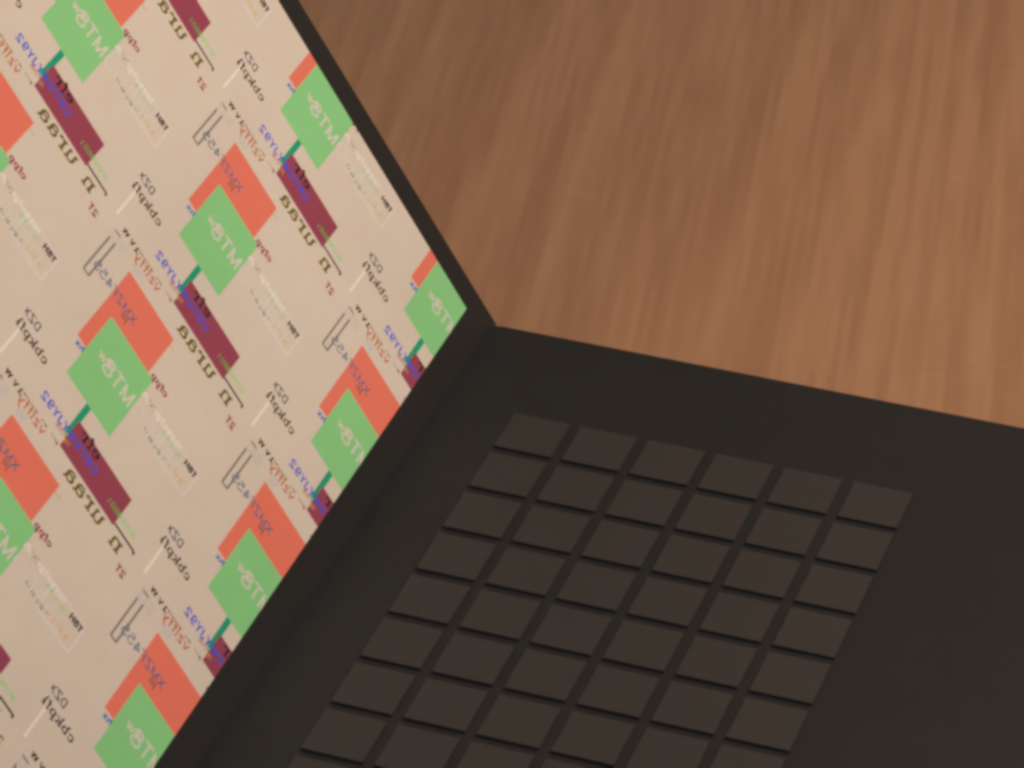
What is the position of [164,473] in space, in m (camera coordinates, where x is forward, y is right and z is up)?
(0.961, -0.085, -0.022)

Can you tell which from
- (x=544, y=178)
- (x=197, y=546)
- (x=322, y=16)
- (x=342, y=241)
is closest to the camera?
(x=197, y=546)

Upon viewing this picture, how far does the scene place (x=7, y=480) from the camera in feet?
2.996

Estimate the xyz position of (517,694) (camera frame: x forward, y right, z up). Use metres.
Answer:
(0.963, 0.001, -0.076)

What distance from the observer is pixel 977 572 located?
39.42 inches

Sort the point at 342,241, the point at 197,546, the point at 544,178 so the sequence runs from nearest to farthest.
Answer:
the point at 197,546 → the point at 342,241 → the point at 544,178

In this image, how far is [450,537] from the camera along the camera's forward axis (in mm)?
1014

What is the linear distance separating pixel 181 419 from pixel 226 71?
0.347ft

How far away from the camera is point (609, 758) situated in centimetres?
94.1

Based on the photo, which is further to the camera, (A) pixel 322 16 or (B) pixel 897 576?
(A) pixel 322 16

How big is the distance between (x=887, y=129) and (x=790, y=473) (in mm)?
203

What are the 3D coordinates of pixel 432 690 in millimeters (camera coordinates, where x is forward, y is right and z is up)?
(963, -19, -75)

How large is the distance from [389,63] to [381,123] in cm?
3.7

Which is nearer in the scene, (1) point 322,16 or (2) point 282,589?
(2) point 282,589

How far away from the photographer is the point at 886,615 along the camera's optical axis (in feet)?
3.238

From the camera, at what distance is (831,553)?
3.303 ft

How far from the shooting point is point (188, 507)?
965 mm

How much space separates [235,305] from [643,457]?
4.70 inches

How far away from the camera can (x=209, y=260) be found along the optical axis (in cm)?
99.9

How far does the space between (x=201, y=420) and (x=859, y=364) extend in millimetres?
213

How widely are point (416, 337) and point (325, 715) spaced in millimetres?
145

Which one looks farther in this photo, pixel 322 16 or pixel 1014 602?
pixel 322 16

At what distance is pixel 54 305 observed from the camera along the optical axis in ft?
3.097
